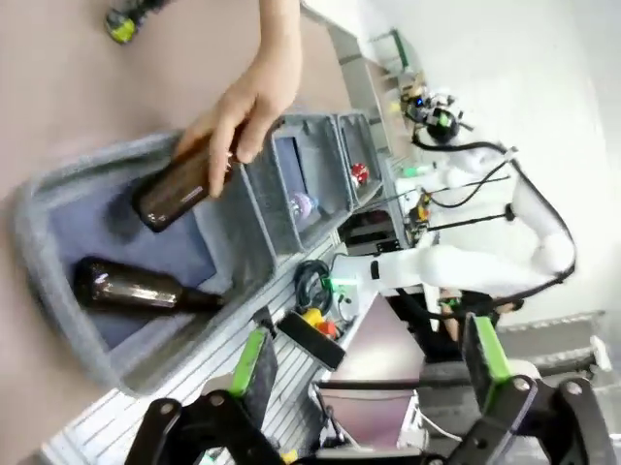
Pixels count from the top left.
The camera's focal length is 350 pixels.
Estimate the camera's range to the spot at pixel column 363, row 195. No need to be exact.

About 91 centimetres from the camera.

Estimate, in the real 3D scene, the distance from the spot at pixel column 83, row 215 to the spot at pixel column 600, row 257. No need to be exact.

I'd say 429 centimetres.

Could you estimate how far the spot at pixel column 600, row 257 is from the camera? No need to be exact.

About 291 centimetres from the camera.

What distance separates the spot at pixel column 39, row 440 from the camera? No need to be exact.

Close to 22 centimetres.

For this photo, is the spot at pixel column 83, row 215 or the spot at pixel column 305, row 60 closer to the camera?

The closer one is the spot at pixel column 83, row 215.

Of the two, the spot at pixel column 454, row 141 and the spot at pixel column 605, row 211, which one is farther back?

The spot at pixel column 605, row 211 is the more distant one.

